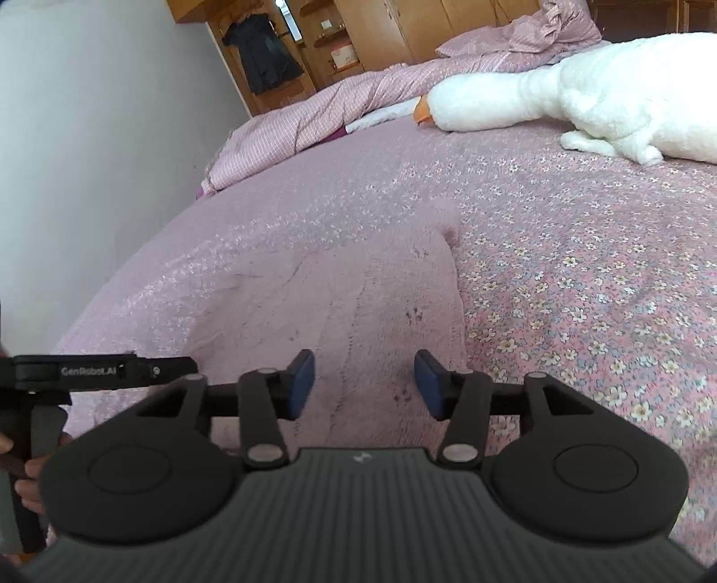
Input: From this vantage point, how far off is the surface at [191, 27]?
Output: 2.49 metres.
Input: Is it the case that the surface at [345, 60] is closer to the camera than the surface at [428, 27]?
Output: No.
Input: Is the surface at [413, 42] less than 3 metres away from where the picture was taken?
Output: Yes.
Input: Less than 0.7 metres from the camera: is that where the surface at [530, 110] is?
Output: Yes.
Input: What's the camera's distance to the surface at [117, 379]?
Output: 0.14 metres.
